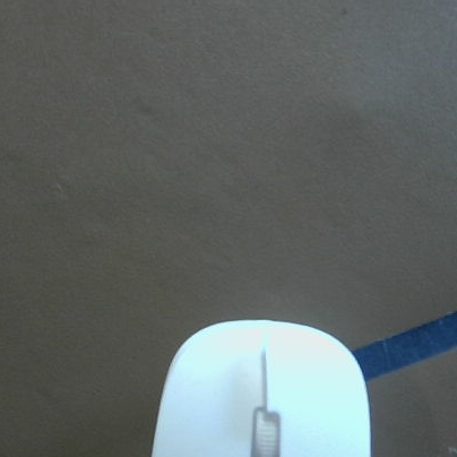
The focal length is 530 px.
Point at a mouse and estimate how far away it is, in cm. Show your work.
Position in the image: (260, 451)
Endpoints: (156, 428), (369, 428)
Apparent span = 369 - 156 = 213 px
Physical span ≈ 4.9 cm
Depth = focal length * physical span / apparent span = 530 * 4.9 / 213 = 12.2 cm
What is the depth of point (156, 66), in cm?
15.0
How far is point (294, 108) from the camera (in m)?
0.151
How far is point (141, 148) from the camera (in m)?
0.151
